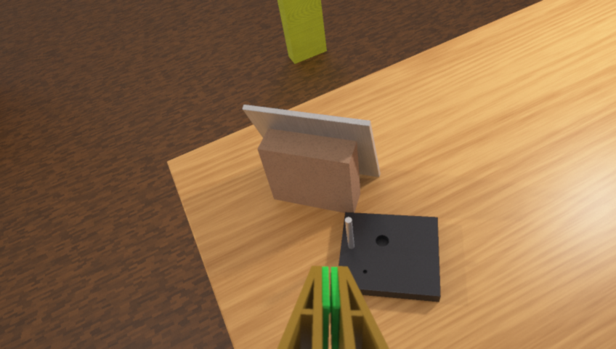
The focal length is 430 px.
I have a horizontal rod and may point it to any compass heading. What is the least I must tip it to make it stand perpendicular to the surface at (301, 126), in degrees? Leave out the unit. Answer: 18
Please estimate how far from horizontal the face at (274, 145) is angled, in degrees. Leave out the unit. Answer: 0
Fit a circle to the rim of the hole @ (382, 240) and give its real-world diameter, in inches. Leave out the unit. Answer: 0.6
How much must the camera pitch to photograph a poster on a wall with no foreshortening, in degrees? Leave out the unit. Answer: 50
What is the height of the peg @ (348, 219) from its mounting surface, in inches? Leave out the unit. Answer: 2.2
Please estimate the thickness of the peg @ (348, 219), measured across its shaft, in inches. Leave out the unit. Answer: 0.3
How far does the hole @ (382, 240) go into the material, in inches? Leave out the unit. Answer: 0.4
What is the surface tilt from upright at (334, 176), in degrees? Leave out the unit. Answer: 0
